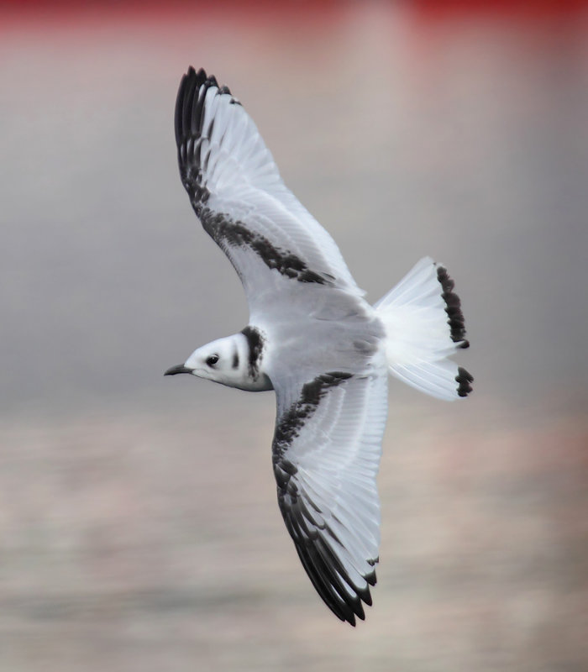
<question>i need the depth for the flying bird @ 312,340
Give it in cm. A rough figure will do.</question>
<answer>Around 264 centimeters.</answer>
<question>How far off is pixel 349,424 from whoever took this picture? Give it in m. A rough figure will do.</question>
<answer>The camera is 2.64 meters from pixel 349,424.</answer>
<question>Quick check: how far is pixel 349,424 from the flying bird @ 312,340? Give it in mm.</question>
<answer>About 143 millimeters, straight-line.</answer>
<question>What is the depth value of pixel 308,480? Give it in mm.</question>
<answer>About 2669 millimeters from the camera.</answer>
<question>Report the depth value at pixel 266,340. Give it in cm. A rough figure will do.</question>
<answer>Roughly 261 centimeters from the viewpoint.</answer>
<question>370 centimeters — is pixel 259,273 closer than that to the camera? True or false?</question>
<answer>True.</answer>
